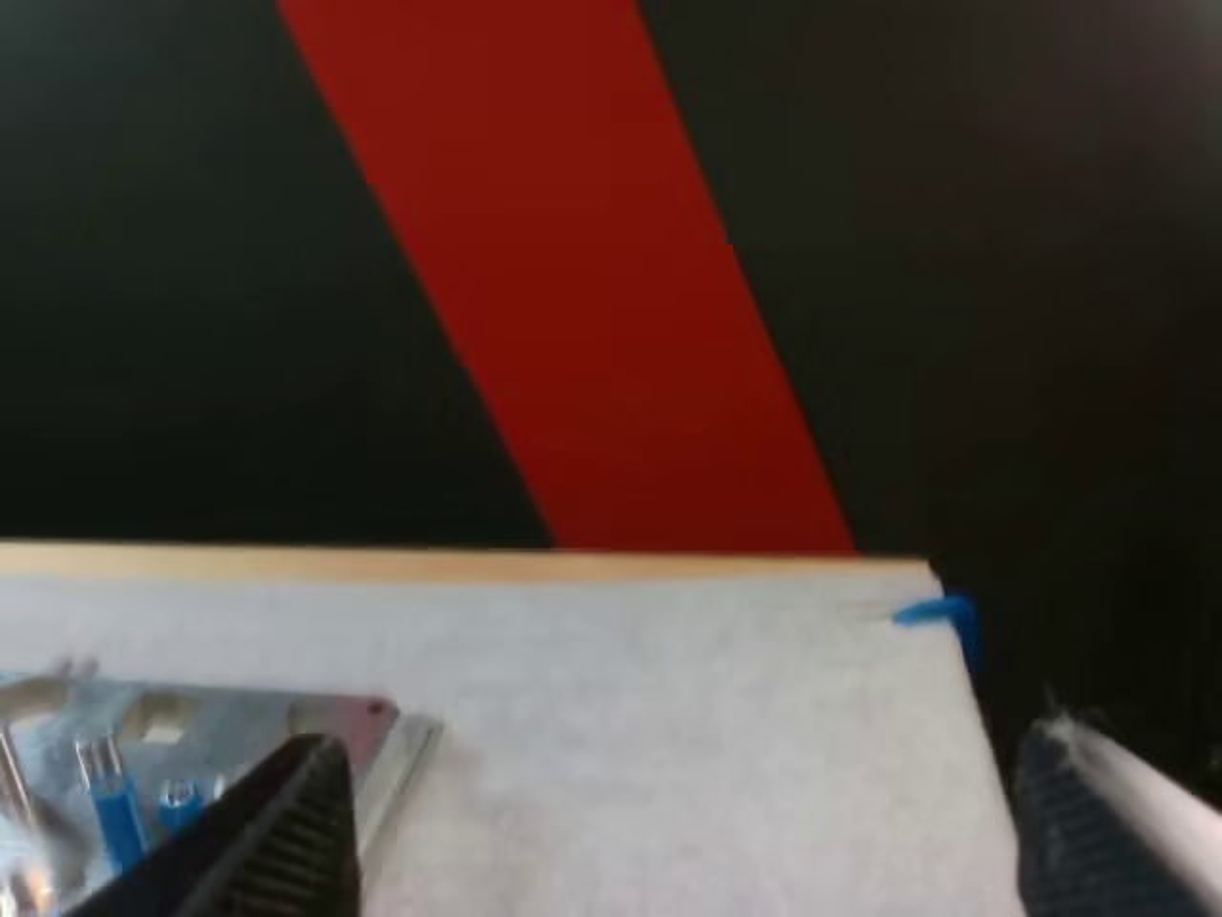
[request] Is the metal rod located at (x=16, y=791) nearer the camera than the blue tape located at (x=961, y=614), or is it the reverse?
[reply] the metal rod
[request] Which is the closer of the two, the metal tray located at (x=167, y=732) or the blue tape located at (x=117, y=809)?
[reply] the blue tape
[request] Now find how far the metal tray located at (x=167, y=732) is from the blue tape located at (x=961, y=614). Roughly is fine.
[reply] 0.48 metres
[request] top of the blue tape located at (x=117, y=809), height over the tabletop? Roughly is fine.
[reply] 0.10 metres
